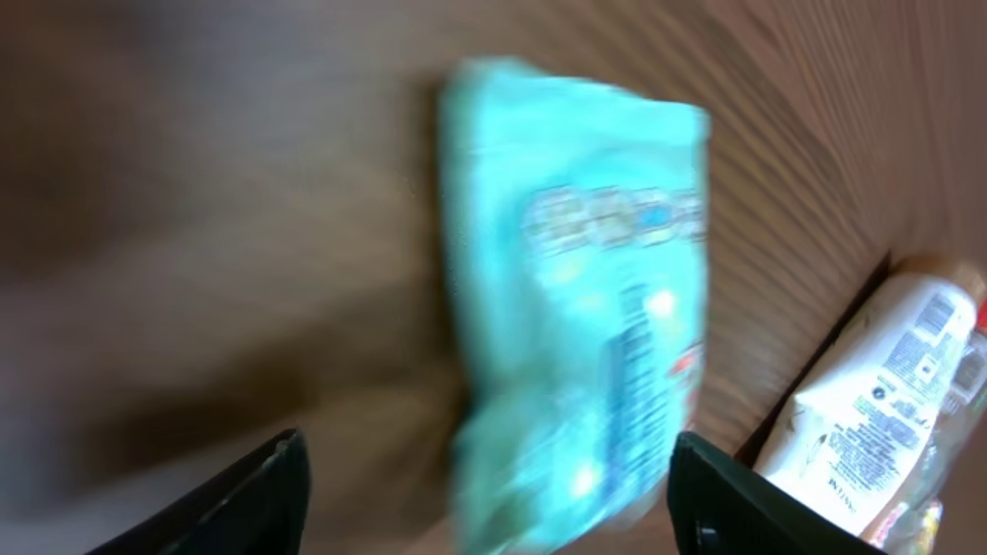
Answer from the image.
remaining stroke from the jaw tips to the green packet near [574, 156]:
2.3 inches
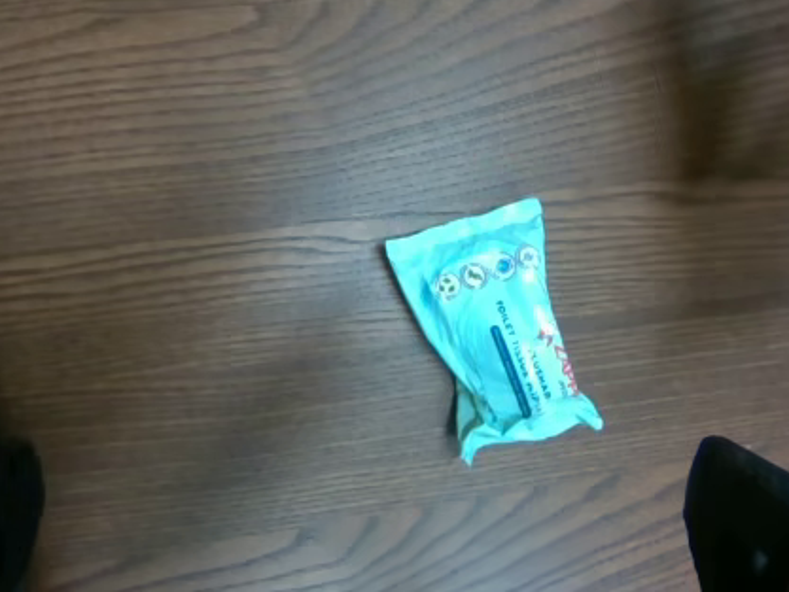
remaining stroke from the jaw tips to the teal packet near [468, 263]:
8.6 inches
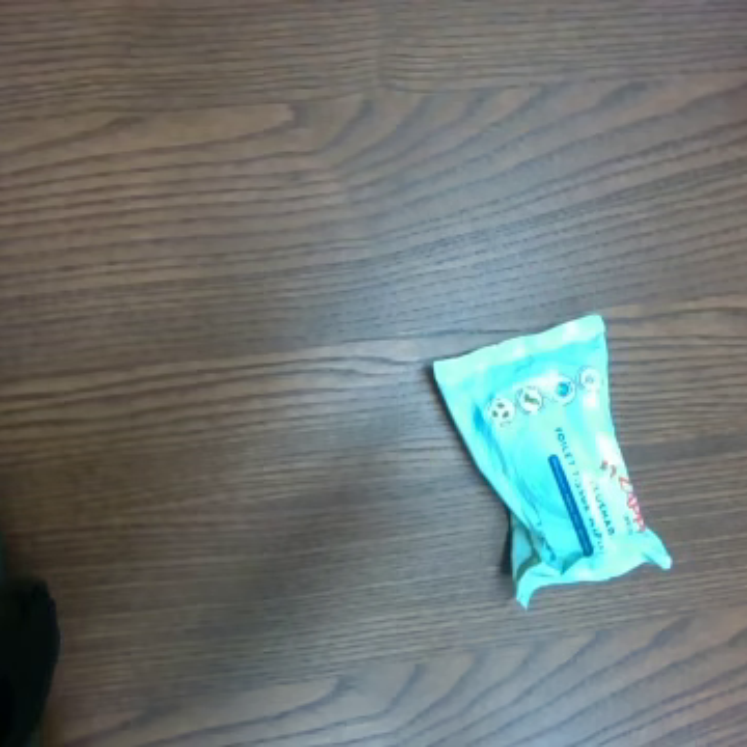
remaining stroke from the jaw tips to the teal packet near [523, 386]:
8.7 inches
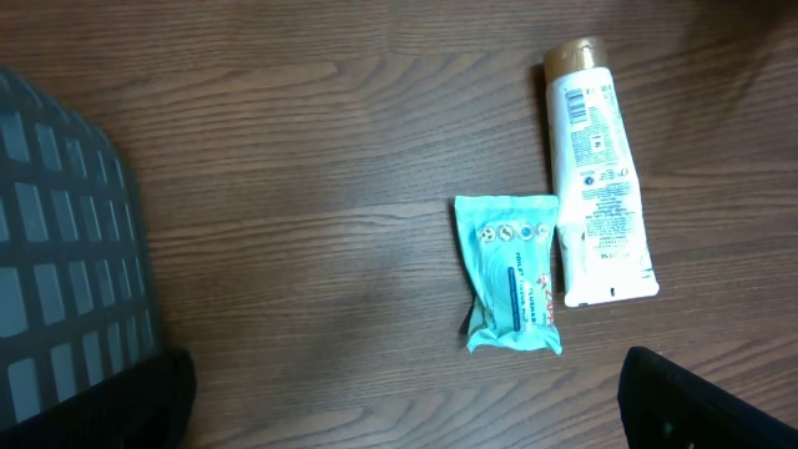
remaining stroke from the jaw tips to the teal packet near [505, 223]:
8.7 inches
